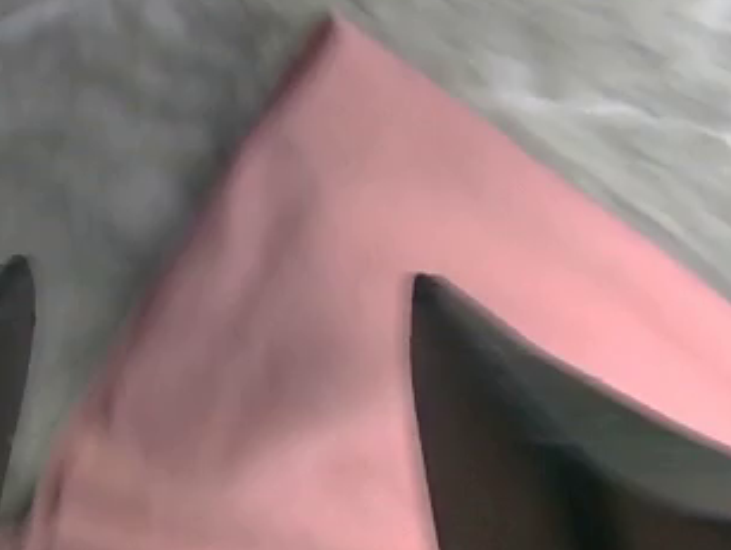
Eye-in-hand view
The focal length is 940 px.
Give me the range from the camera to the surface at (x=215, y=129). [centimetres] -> Roughly 19.0 cm.
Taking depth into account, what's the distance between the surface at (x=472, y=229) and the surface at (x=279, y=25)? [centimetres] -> Roughly 7.2 cm.
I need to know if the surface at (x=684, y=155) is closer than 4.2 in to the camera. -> No.
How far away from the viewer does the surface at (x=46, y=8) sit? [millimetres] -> Roughly 166 mm.
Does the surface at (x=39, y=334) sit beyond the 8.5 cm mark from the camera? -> Yes.
